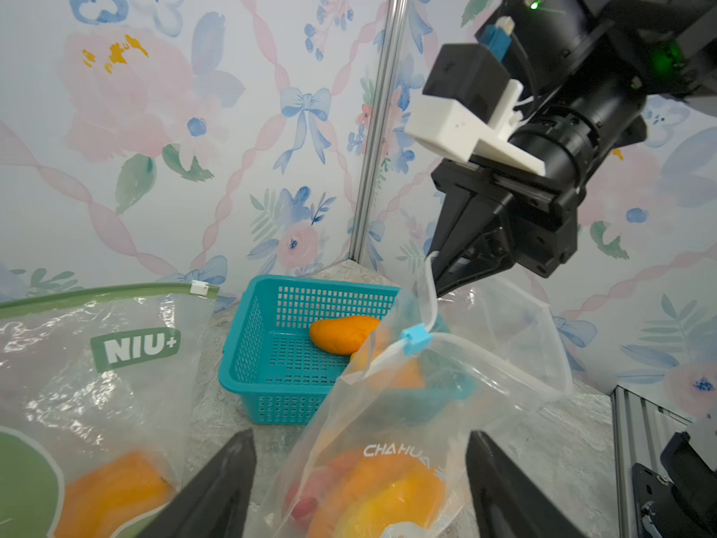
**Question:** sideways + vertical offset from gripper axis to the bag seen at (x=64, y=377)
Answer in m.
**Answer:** Shift 0.200m left and 0.064m down.

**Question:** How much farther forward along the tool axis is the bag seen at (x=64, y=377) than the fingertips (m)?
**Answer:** Approximately 0.090m.

